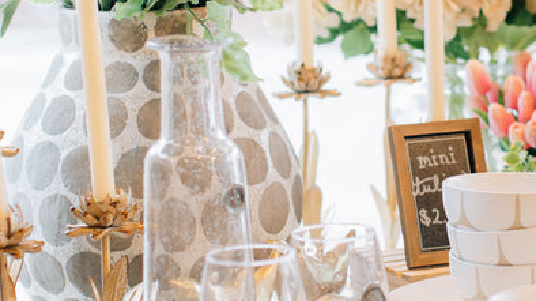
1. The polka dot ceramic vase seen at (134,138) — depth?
Close to 185.0 centimetres.
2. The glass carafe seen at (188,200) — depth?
Close to 165.1 centimetres.
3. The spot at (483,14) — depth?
Close to 231.3 centimetres.
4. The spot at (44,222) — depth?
Close to 185.0 centimetres.
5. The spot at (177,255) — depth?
Close to 164.5 centimetres.
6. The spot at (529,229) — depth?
Close to 169.8 centimetres.
